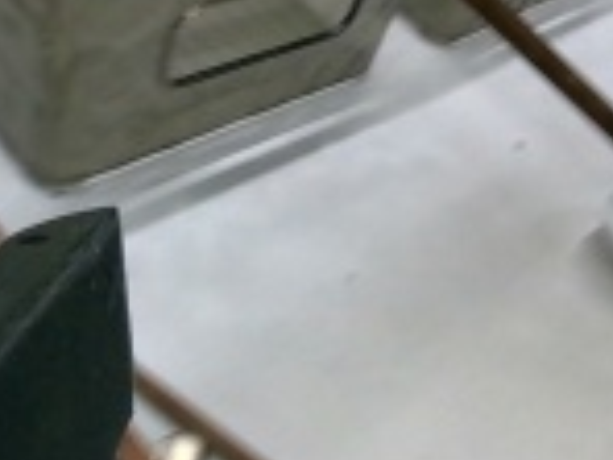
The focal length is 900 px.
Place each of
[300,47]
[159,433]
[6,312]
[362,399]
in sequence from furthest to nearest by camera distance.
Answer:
1. [300,47]
2. [362,399]
3. [159,433]
4. [6,312]

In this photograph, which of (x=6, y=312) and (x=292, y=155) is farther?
(x=292, y=155)

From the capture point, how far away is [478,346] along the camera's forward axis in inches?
11.22

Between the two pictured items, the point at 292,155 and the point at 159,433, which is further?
the point at 292,155

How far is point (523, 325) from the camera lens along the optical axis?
11.68 inches

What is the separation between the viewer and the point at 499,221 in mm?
327

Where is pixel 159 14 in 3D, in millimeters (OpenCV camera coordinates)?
(-39, -59, 246)

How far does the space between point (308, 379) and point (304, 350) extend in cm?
1.0

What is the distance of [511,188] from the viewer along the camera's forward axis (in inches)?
13.47

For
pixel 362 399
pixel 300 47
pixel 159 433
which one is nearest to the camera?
pixel 159 433

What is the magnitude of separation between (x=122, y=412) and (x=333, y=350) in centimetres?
17.2

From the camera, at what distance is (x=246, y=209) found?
11.63 inches

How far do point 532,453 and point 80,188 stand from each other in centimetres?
15.8

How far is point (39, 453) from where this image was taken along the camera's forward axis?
0.262 ft

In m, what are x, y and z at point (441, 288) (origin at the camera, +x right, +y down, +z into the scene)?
(0.045, 0.019, 0.296)

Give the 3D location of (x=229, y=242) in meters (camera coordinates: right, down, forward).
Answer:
(-0.023, 0.004, 0.284)

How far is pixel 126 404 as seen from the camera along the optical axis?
0.330 feet

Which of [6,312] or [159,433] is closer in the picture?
[6,312]

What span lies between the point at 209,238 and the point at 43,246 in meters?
0.193

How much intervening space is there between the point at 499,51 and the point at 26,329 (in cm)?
35.6

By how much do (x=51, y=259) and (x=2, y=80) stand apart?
194 millimetres

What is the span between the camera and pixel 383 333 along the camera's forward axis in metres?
0.278

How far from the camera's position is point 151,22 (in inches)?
9.67
